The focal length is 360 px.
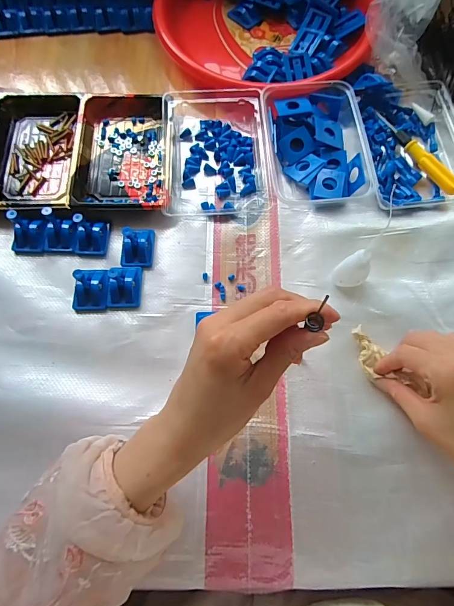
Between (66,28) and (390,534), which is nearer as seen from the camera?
(390,534)

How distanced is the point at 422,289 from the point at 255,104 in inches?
11.59

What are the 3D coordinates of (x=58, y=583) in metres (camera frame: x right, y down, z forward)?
(-0.103, 0.171, 0.242)

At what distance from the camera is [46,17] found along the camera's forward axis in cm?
50.9

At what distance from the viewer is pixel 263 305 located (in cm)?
24.2

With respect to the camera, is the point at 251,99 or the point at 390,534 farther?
the point at 251,99

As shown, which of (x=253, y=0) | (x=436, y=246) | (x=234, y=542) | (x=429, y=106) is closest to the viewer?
(x=234, y=542)

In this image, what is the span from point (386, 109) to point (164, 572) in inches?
22.02

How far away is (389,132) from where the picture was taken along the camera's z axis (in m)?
0.43

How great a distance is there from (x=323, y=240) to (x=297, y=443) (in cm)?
21.5

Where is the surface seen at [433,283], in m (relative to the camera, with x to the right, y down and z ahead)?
(0.226, -0.022, 0.387)

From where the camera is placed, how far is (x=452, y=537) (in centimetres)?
32.1

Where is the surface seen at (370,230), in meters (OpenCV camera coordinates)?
(0.164, -0.083, 0.402)

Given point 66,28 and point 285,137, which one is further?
point 66,28

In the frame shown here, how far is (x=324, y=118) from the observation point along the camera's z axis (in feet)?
1.47

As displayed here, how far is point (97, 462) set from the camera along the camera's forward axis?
0.27m

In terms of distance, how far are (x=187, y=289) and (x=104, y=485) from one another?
20.0 centimetres

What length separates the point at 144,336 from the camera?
0.38 m

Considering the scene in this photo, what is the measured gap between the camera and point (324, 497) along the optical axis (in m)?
0.34

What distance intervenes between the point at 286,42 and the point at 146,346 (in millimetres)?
463

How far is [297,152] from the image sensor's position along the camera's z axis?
43.1cm

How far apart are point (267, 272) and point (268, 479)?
20.0 cm

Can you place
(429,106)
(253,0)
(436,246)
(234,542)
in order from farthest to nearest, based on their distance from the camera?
(253,0), (429,106), (436,246), (234,542)
